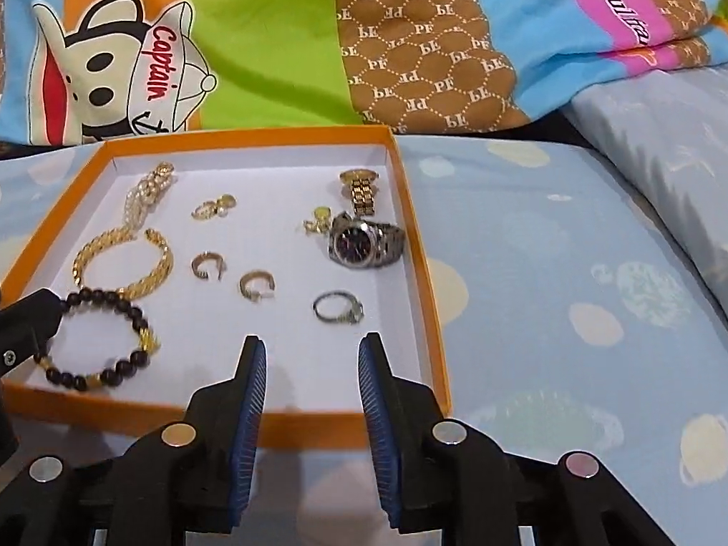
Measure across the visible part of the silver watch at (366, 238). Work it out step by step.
True span ≈ 2.5 cm
Opposite edges: (359, 268), (371, 221)
Span in pixels = sqrt((371 - 359)^2 + (268 - 221)^2) = 49 px
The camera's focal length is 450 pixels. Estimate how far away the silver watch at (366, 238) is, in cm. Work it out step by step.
Depth = focal length * true span / span in pixels = 450 * 2.5 / 49 = 23.0 cm
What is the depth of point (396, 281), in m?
0.220
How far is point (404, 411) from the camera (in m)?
0.087
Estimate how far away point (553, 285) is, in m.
0.208
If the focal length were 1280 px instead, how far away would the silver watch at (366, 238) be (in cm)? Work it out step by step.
Depth = focal length * true span / span in pixels = 1280 * 2.5 / 49 = 65.3 cm
